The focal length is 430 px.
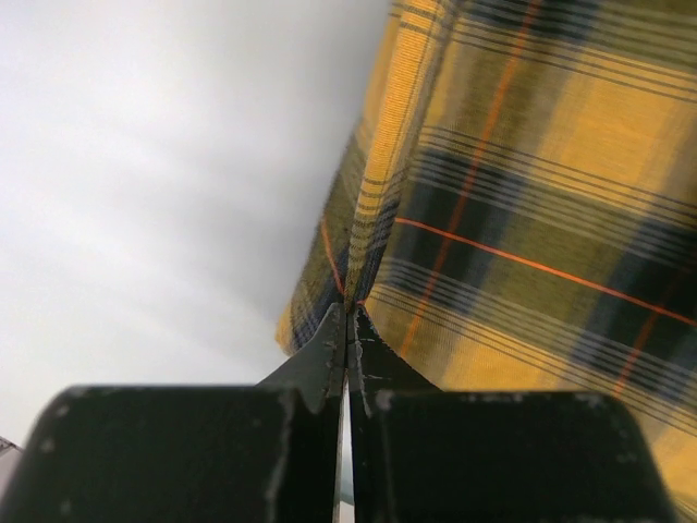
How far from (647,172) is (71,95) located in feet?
1.05

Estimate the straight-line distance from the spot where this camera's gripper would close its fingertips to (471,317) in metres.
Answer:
0.10

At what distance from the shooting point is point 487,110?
0.19m

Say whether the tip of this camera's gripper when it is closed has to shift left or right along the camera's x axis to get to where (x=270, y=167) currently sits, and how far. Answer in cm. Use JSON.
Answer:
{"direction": "left", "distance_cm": 4.5}

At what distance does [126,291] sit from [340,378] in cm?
27.0

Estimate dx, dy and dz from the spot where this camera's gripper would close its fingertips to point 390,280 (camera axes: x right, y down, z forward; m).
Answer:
(0.022, -0.008, 0.083)

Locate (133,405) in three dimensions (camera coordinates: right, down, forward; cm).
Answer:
(-1.7, 1.1, 3.3)

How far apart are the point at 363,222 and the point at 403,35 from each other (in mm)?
60

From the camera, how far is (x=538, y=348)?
0.711ft

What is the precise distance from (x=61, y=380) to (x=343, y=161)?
32.8 centimetres

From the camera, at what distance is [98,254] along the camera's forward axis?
298 millimetres

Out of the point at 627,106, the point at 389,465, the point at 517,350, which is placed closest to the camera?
the point at 389,465

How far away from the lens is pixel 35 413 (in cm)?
39.4

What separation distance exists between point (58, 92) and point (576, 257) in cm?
31.9

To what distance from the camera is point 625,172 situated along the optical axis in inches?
7.17

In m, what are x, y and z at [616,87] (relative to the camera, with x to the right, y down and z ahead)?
(0.109, -0.073, 0.174)

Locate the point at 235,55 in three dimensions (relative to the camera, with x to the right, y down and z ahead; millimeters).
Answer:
(-63, -110, 221)

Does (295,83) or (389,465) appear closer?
(389,465)

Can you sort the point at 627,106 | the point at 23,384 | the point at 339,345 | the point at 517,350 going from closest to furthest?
the point at 339,345
the point at 627,106
the point at 517,350
the point at 23,384

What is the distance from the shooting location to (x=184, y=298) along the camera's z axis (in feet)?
0.94

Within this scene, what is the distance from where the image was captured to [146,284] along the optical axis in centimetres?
29.3

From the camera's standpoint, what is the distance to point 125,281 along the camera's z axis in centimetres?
29.8

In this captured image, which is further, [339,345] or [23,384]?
[23,384]

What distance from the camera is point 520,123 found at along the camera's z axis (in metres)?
0.19

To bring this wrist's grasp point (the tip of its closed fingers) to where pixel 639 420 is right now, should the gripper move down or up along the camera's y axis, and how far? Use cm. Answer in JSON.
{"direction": "down", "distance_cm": 6.2}

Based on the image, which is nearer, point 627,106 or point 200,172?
point 627,106

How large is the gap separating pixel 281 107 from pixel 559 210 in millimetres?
149
